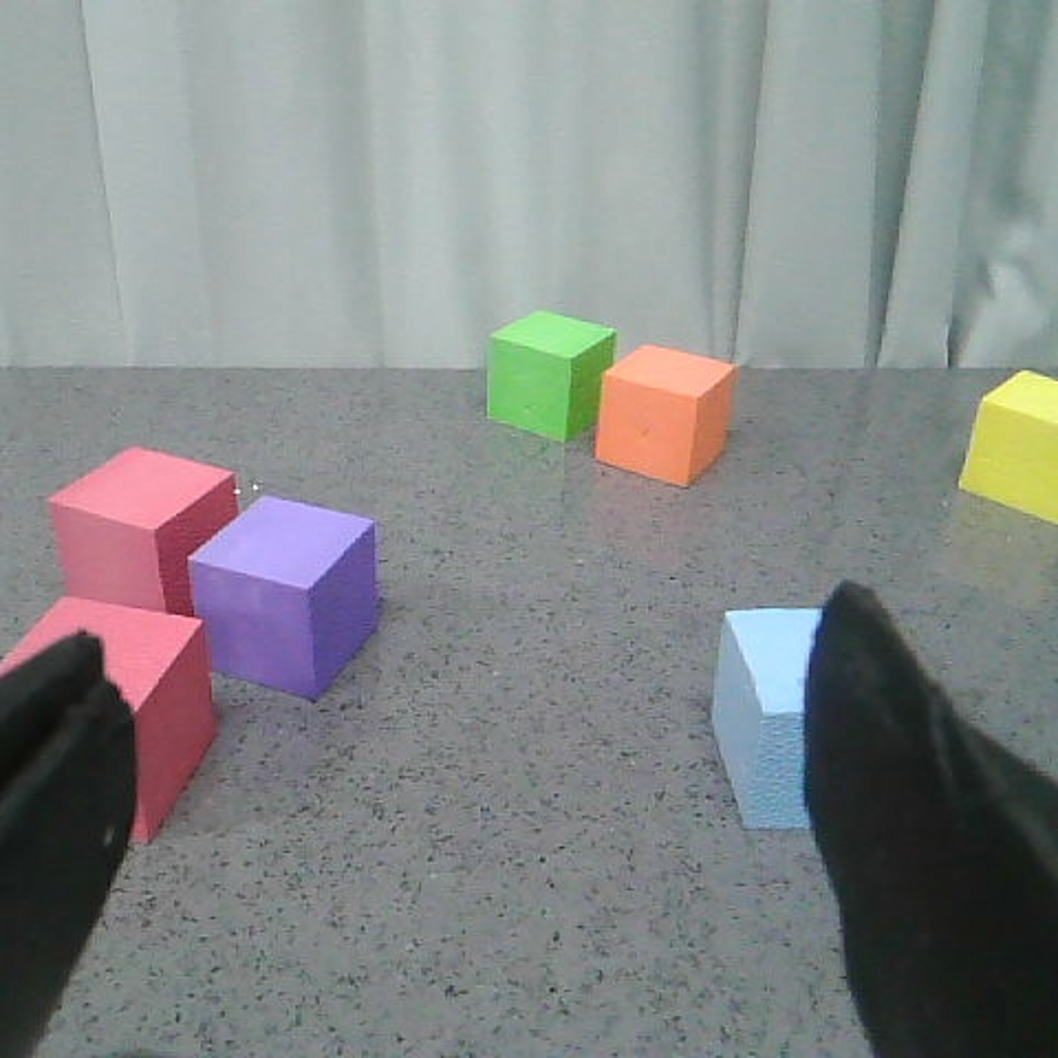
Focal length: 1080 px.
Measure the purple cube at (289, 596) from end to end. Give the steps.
Physical size ≈ 8.9 cm
Endpoints: (193, 575), (376, 616)
Size in pixels = √((376 − 193)² + (616 − 575)²) = 188 px
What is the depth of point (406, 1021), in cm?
34.7
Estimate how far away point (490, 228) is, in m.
0.760
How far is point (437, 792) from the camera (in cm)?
43.2
